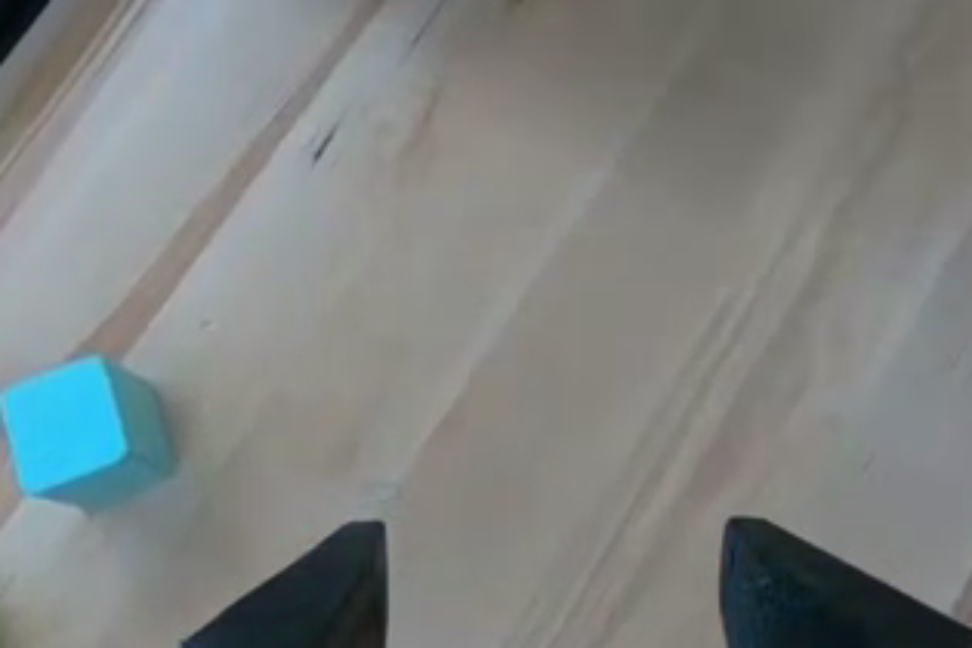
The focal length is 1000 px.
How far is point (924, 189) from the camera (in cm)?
27.1
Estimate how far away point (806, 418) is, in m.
0.262
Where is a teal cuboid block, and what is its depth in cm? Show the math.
Location: (81, 415)
Edge pixels: (14, 460), (161, 411)
Apparent span = √((161 - 14)² + (460 - 411)²) = 155 px
Physical span ≈ 3.9 cm
Distance = focal length × physical span / apparent span = 1000 × 3.9 / 155 = 25.2 cm
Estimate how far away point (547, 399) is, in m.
0.271
